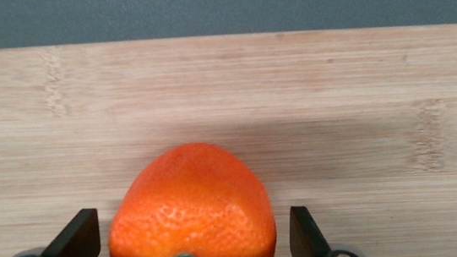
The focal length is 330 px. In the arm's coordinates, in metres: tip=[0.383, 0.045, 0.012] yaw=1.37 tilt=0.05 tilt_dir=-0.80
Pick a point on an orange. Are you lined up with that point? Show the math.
Orange: at (192, 237)
Spot straight below the gripper: (195, 228)
Error right in the picture ≈ 0.004 m
Error up in the picture ≈ 0.024 m, ignoring height (the point only appears below the landing spot because of the viewpoint)
Picture right, in the arm's axes = (cos(yaw), sin(yaw)) = (cos(1.37), sin(1.37)) = (0.199, 0.980)
Picture up, in the arm's axes = (-sin(yaw), cos(yaw)) = (-0.980, 0.199)
Move = error right * picture right + error up * picture up = 0.004 * (0.199, 0.980) + 0.024 * (-0.980, 0.199) = (-0.023, 0.009) m
Target = tip + move = (0.383, 0.045) + (-0.023, 0.009) = (0.360, 0.054) m
Length of the move = sqrt((-0.023)^2 + 0.009^2) = 0.025 m
Lined up (within 0.02 m)? 0.025 >= 0.02, so no
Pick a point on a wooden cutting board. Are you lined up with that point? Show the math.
Wooden cutting board: at (357, 124)
Spot straight below the gripper: (195, 228)
Error right in the picture ≈ 0.080 m
Error up in the picture ≈ 0.051 m
Picture right, in the arm's axes = (cos(yaw), sin(yaw)) = (cos(1.37), sin(1.37)) = (0.199, 0.980)
Picture up, in the arm's axes = (-sin(yaw), cos(yaw)) = (-0.980, 0.199)
Move = error right * picture right + error up * picture up = 0.080 * (0.199, 0.980) + 0.051 * (-0.980, 0.199) = (-0.034, 0.089) m
Target = tip + move = (0.383, 0.045) + (-0.034, 0.089) = (0.349, 0.134) m
Length of the move = sqrt((-0.034)^2 + 0.089^2) = 0.095 m
Lined up (within 0.02 m)? 0.095 >= 0.02, so no
